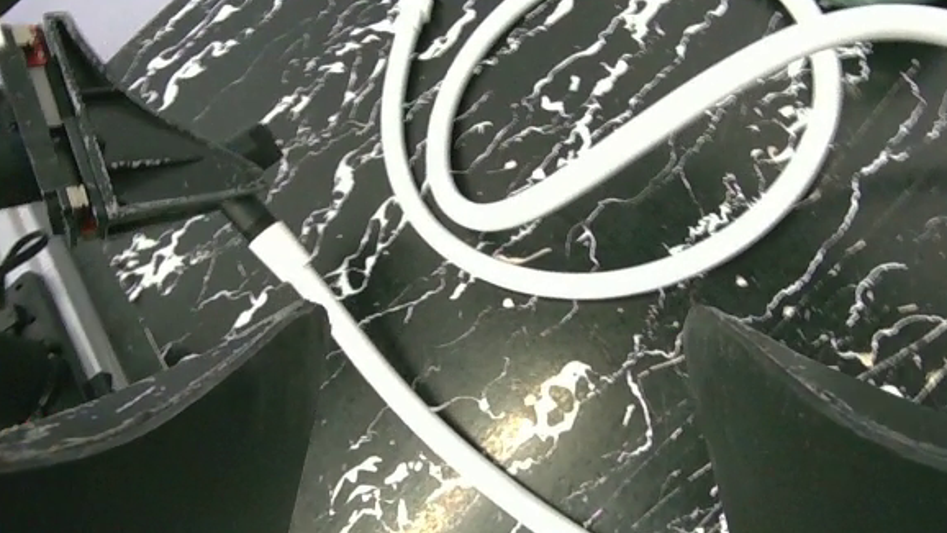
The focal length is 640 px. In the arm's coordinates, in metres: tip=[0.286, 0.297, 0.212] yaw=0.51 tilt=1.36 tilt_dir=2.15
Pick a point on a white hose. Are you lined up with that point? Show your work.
White hose: pixel (818, 31)
Spot straight below the gripper: (636, 448)
Gap right in the image ≈ 0.103 m
Gap up in the image ≈ 0.128 m
Image right, in the arm's axes = (cos(yaw), sin(yaw)) = (cos(0.51), sin(0.51)) = (0.873, 0.488)
Image up, in the arm's axes = (-sin(yaw), cos(yaw)) = (-0.488, 0.873)
Move = gap right × image right + gap up × image up = 0.103 × (0.873, 0.488) + 0.128 × (-0.488, 0.873) = (0.027, 0.162) m
Goal = tip + move = (0.286, 0.297) + (0.027, 0.162) = (0.313, 0.459) m
Distance to move = √(0.027² + 0.162²) = 0.164 m
Lined up (within 0.02 m)? 0.164 ≥ 0.02, so no
